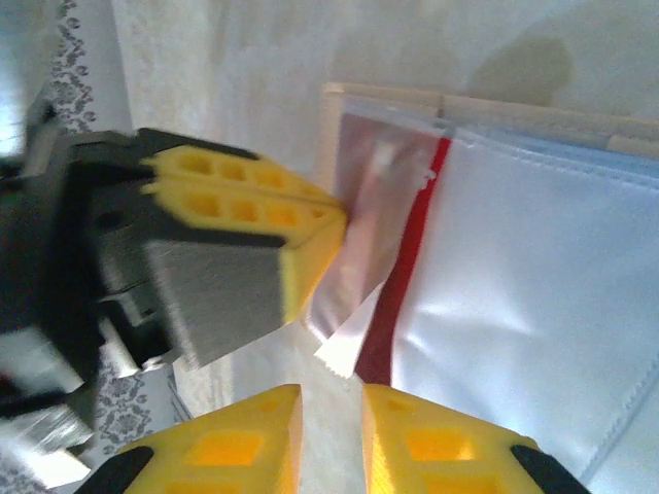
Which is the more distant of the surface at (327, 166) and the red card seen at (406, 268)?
the surface at (327, 166)
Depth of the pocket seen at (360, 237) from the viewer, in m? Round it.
approx. 0.15 meters
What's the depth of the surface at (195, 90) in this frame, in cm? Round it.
approx. 28 centimeters
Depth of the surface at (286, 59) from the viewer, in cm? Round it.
approx. 17 centimeters
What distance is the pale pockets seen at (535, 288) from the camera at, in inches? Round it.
approx. 4 inches
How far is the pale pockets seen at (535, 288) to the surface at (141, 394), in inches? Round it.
approx. 25 inches
